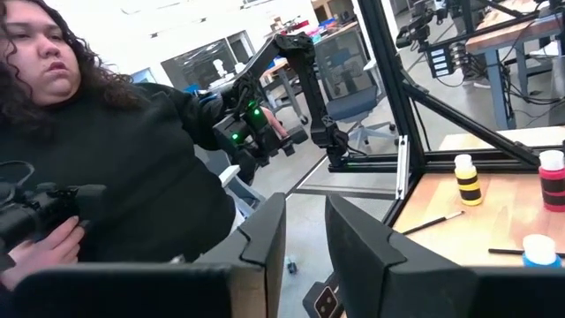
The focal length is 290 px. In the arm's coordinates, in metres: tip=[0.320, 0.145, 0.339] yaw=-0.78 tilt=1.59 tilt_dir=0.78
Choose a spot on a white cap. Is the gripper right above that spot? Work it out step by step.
White cap: at (538, 244)
Where the gripper would land: below the picture
Offset right in the picture ≈ 0.198 m
Offset up in the picture ≈ 0.175 m
Picture right, in the arm's axes = (cos(yaw), sin(yaw)) = (cos(-0.78), sin(-0.78)) = (0.711, -0.703)
Picture up, in the arm's axes = (-sin(yaw), cos(yaw)) = (0.703, 0.711)
Move = offset right · picture right + offset up · picture up = 0.198 · (0.711, -0.703) + 0.175 · (0.703, 0.711) = (0.264, -0.015) m
Target = tip + move = (0.320, 0.145) + (0.264, -0.015) = (0.584, 0.130) m
Distance to move = √(0.264² + (-0.015)²) = 0.264 m
Lined up (within 0.02 m)? 0.264 ≥ 0.02, so no
